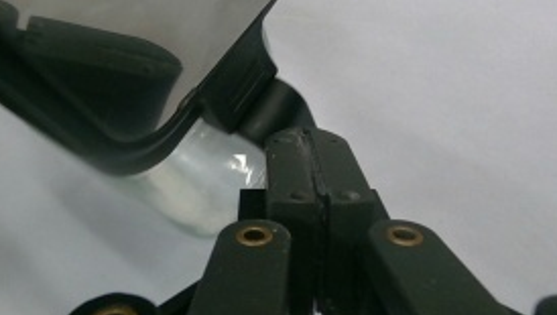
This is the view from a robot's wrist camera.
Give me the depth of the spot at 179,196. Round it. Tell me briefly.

Close to 8 inches.

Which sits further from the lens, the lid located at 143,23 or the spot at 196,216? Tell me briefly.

The spot at 196,216, I'd say.

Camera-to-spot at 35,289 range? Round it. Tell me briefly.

Depth: 7 inches.

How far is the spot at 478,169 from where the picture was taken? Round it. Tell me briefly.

7 inches.

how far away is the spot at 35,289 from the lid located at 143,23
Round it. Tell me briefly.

Somewhere around 6 inches.

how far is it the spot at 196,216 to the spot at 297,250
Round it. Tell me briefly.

Just about 5 inches.

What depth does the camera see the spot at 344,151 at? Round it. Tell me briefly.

Roughly 4 inches.

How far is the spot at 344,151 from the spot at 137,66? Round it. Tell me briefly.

Estimated: 2 inches.

